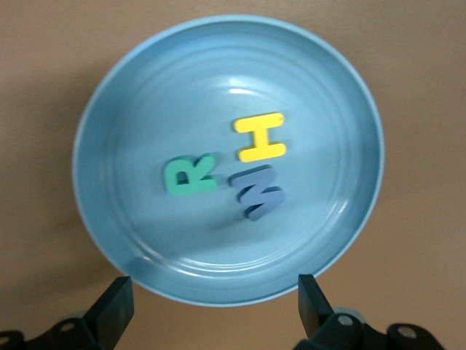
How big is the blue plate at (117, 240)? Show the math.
Actual span ≈ 19.3 cm
Opposite edges: (72, 161), (384, 161)
Apparent span = 384 - 72 = 312 px
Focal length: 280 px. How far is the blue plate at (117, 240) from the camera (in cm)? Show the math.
Depth = focal length × actual span / apparent span = 280 × 19.3 / 312 = 17.3 cm
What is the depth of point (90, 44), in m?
0.16
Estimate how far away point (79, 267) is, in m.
0.21
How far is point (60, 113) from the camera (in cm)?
17.3
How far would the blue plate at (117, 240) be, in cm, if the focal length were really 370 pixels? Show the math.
Depth = focal length × actual span / apparent span = 370 × 19.3 / 312 = 22.9 cm
